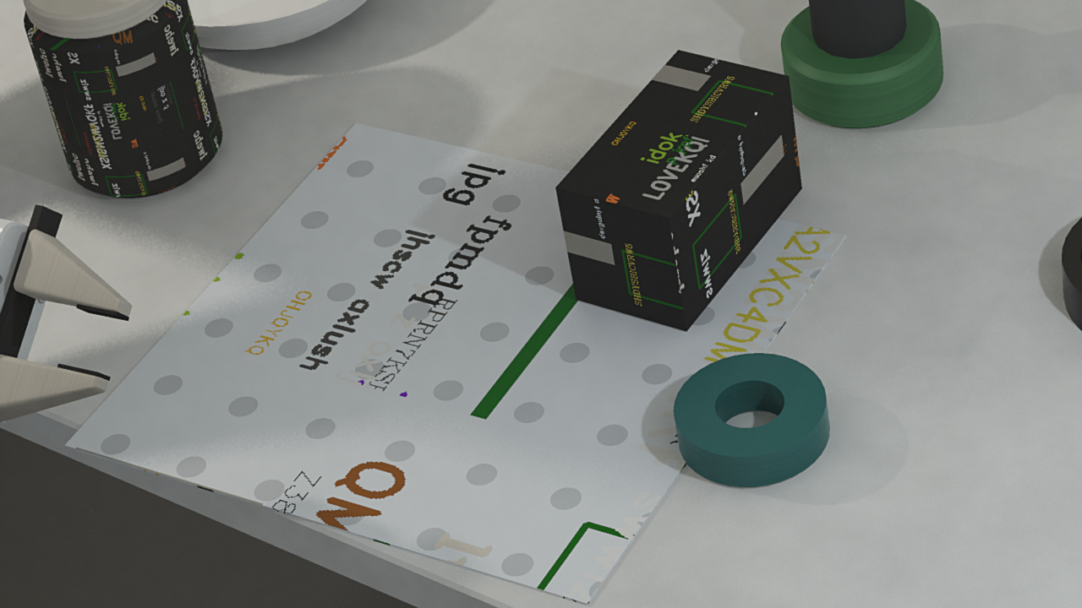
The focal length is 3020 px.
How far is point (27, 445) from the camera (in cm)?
276.2
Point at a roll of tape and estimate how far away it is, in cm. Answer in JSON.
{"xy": [757, 445], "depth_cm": 135.9}
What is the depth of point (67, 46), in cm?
154.1
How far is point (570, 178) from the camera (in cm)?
144.1
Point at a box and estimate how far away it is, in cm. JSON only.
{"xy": [680, 189], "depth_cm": 142.2}
